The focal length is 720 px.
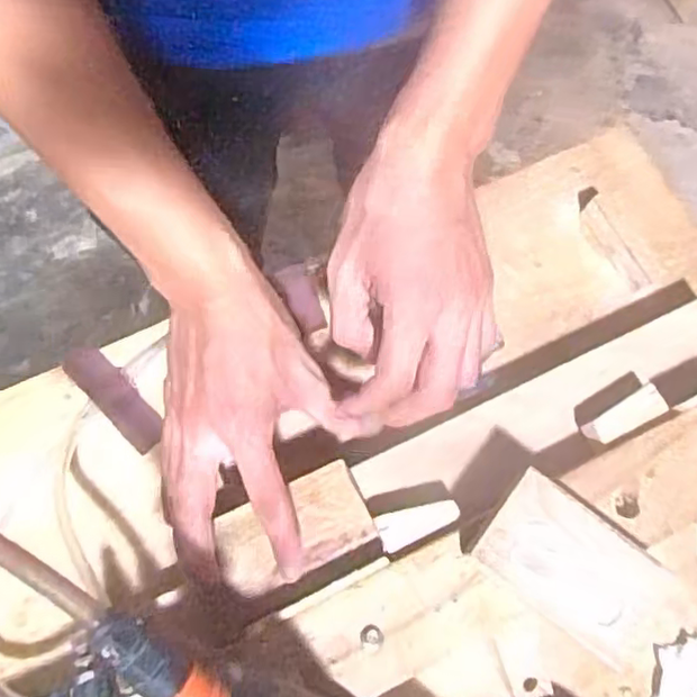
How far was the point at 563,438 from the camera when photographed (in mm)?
461

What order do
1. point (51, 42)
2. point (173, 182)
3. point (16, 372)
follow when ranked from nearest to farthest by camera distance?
1. point (51, 42)
2. point (173, 182)
3. point (16, 372)

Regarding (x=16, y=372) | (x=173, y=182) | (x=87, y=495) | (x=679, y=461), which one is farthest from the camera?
(x=16, y=372)

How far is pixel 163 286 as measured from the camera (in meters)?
0.410

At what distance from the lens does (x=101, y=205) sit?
14.71 inches

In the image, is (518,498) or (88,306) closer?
(518,498)

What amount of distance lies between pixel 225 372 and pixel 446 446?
6.35 inches

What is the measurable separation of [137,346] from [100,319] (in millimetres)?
864

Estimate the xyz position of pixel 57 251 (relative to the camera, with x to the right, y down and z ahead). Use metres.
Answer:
(-0.546, -0.183, 1.346)

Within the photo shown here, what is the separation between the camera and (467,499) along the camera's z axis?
1.453 feet

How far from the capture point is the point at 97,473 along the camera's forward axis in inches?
18.89

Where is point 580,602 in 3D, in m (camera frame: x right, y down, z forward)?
(0.118, 0.129, 0.370)

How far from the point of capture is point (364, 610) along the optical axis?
0.391 m

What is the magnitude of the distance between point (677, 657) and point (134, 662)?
34.6 centimetres

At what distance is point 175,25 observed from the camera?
1.240ft

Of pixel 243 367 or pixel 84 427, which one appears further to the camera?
pixel 84 427

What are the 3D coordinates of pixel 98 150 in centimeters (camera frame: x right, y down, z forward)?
(-12.5, -9.9, 35.7)

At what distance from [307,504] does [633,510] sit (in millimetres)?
188

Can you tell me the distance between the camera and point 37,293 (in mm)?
1347

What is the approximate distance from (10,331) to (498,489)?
44.58 inches

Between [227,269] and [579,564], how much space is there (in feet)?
0.798

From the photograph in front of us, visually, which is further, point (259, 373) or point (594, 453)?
point (594, 453)

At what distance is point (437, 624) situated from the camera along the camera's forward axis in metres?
0.393
